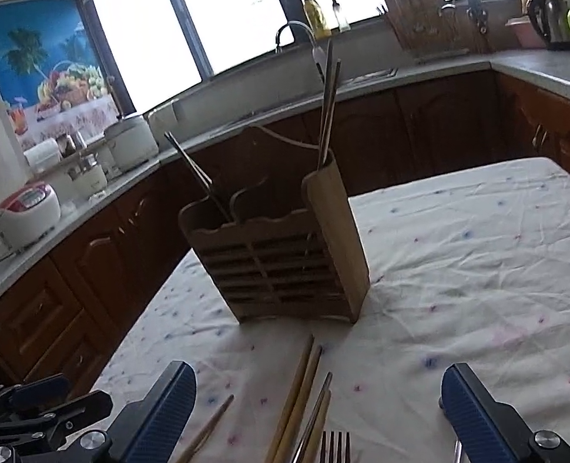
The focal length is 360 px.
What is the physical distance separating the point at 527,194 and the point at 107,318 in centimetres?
129.8

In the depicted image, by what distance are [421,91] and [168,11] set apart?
171.3 cm

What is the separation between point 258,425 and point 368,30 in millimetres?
1755

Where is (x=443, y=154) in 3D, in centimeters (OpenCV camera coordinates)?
(56.5, -28.8, 120.3)

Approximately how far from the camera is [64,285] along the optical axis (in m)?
1.055

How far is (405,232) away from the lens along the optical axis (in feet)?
1.358

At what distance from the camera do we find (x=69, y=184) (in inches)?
62.08

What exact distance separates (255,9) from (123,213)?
135.8 centimetres

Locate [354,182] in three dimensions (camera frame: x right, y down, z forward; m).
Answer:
(0.264, -0.192, 1.375)

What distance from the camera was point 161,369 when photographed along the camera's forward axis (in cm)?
36.1

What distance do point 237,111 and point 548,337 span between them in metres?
1.956

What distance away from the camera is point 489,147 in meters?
1.123

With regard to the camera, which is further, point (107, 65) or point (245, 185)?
point (107, 65)

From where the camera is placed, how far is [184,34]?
6.417ft

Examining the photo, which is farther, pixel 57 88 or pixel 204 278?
pixel 57 88

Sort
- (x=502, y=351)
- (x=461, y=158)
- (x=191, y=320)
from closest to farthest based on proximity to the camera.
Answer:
1. (x=502, y=351)
2. (x=191, y=320)
3. (x=461, y=158)

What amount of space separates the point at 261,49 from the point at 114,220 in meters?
1.274

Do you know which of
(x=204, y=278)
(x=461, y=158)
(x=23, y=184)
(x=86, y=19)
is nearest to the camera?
(x=204, y=278)

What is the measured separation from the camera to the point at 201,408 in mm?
288

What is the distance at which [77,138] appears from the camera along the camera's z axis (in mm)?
1774

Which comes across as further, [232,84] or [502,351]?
[232,84]

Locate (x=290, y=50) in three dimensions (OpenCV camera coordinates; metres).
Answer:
(0.013, -0.935, 1.700)

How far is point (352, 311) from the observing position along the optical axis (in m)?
0.313
